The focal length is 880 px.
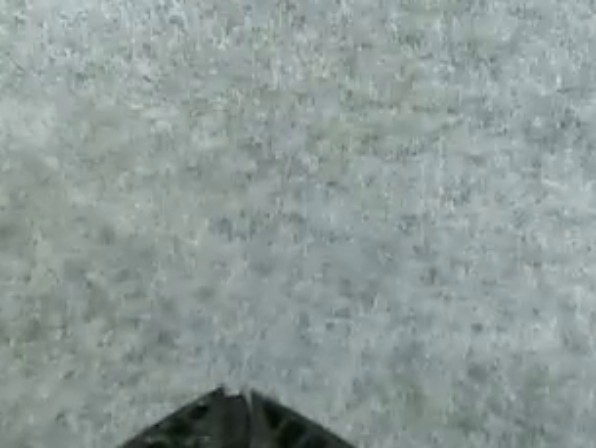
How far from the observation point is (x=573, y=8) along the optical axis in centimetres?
22.5

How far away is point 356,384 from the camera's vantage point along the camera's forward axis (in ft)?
0.613

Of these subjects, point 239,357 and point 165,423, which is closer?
point 165,423

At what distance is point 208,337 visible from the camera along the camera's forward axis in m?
0.189

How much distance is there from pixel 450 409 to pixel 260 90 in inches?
3.31

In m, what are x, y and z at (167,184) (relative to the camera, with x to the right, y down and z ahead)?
(-0.029, -0.009, 0.199)

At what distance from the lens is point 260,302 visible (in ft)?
0.629

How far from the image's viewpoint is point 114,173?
199 millimetres

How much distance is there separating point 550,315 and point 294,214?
0.061 meters

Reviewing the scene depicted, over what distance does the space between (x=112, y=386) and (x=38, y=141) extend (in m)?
0.058

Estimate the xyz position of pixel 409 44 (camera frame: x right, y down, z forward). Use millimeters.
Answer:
(27, -43, 216)

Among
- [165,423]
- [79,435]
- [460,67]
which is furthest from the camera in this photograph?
[460,67]

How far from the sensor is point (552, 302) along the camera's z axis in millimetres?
198

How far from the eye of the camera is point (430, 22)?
21.9 centimetres

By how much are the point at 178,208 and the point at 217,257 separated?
0.047 ft

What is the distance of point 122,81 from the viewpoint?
20.6 cm

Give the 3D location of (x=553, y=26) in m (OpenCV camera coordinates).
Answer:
(0.063, -0.048, 0.223)

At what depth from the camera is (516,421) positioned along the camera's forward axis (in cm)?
18.8

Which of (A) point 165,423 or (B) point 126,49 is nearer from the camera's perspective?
(A) point 165,423

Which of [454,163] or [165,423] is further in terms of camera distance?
[454,163]

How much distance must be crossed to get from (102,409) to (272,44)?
0.093 m

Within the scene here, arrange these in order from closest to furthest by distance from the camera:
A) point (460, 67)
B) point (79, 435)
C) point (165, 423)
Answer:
1. point (165, 423)
2. point (79, 435)
3. point (460, 67)

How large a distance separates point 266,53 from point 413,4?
0.039m
